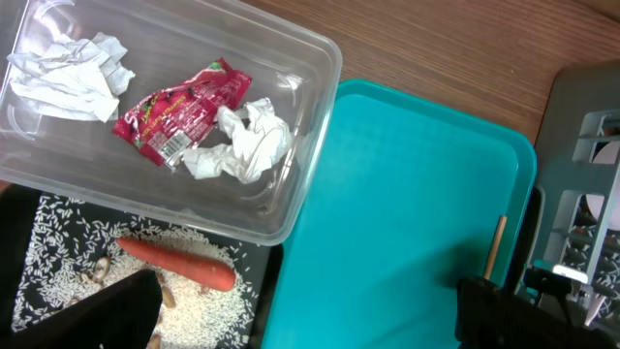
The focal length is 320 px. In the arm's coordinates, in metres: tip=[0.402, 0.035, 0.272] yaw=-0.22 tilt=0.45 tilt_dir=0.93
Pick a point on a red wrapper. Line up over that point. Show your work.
Red wrapper: pixel (167, 124)
Where the gripper would land: (264, 192)
Gap right in the image ≈ -0.100 m
Gap up in the image ≈ 0.072 m
Image right, in the arm's axes = (cos(yaw), sin(yaw)) = (cos(-0.22), sin(-0.22)) = (0.976, -0.218)
Image up, in the arm's axes = (-sin(yaw), cos(yaw)) = (0.218, 0.976)
Move = gap right * image right + gap up * image up = -0.100 * (0.976, -0.218) + 0.072 * (0.218, 0.976) = (-0.082, 0.092) m
New position = tip + move = (0.402, 0.035) + (-0.082, 0.092) = (0.320, 0.127) m
Length of the move = sqrt((-0.082)^2 + 0.092^2) = 0.123 m
Lined up before the move (within 0.02 m)? 0.123 >= 0.02, so no
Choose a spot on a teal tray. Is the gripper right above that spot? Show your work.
Teal tray: pixel (427, 170)
Where the gripper would land: (264, 192)
Gap right in the image ≈ 0.206 m
Gap up in the image ≈ 0.026 m
Image right, in the arm's axes = (cos(yaw), sin(yaw)) = (cos(-0.22), sin(-0.22)) = (0.976, -0.218)
Image up, in the arm's axes = (-sin(yaw), cos(yaw)) = (0.218, 0.976)
Move = gap right * image right + gap up * image up = 0.206 * (0.976, -0.218) + 0.026 * (0.218, 0.976) = (0.207, -0.020) m
New position = tip + move = (0.402, 0.035) + (0.207, -0.020) = (0.609, 0.015) m
Length of the move = sqrt(0.207^2 + (-0.020)^2) = 0.208 m
Lined up (within 0.02 m)? 0.208 >= 0.02, so no
